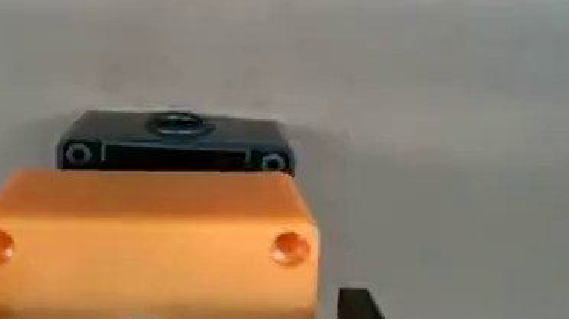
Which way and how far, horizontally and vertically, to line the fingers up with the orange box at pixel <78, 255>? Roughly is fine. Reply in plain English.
2 cm to the left and 2 cm up in the gripper's own frame.
